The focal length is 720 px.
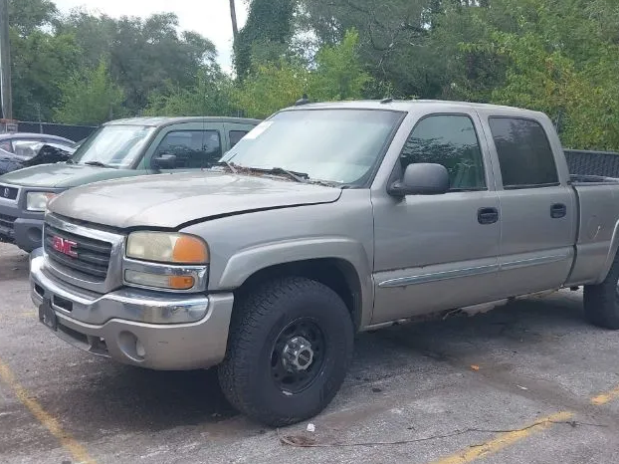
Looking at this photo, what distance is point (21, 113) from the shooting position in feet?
106

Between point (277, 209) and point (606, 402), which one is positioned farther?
point (606, 402)

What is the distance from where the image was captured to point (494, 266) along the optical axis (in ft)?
17.2

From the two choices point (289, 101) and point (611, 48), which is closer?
point (611, 48)

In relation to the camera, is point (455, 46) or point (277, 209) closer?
point (277, 209)

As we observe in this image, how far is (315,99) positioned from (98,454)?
1349cm

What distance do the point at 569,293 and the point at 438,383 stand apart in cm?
375

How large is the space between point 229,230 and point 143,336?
71 cm

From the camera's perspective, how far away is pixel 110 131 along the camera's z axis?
898 cm

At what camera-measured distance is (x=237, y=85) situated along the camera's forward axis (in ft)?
79.9

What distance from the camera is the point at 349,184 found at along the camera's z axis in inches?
181

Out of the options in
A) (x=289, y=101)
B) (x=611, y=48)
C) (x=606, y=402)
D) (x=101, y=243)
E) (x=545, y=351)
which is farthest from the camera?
(x=289, y=101)

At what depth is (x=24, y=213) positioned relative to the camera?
7.51m

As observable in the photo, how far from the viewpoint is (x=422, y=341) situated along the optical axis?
19.9 ft

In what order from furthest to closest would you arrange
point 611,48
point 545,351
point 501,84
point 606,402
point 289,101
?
point 501,84 → point 289,101 → point 611,48 → point 545,351 → point 606,402

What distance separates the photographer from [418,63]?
23653 mm

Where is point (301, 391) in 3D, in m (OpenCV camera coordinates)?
(-0.05, 0.95, 4.24)

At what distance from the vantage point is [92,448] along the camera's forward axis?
12.7 ft

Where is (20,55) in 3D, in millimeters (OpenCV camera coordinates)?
(-12599, -7687, 31688)

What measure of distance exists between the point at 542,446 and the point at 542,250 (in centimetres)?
193

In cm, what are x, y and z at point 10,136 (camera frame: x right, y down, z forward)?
(-570, -181, 1380)

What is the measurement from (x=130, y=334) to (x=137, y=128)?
5264 mm

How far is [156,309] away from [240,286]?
493 millimetres
